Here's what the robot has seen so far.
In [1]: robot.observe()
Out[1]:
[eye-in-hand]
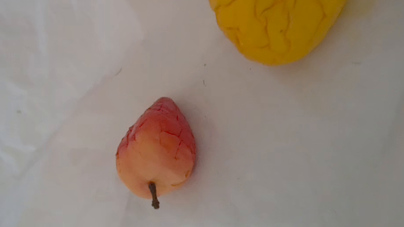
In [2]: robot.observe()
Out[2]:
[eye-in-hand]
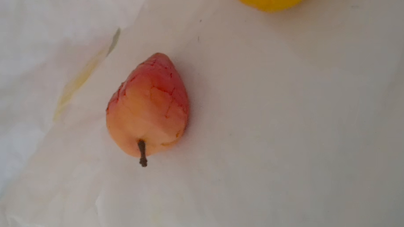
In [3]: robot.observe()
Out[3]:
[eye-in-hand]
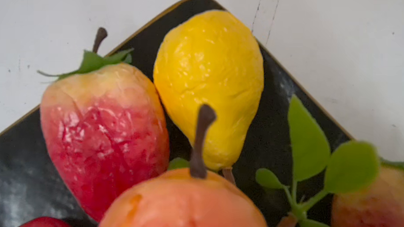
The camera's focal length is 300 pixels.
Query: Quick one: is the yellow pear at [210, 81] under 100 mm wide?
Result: Yes
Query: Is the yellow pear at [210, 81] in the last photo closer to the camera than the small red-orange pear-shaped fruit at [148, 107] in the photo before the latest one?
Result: Yes
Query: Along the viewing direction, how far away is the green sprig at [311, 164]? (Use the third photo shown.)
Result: ~116 mm
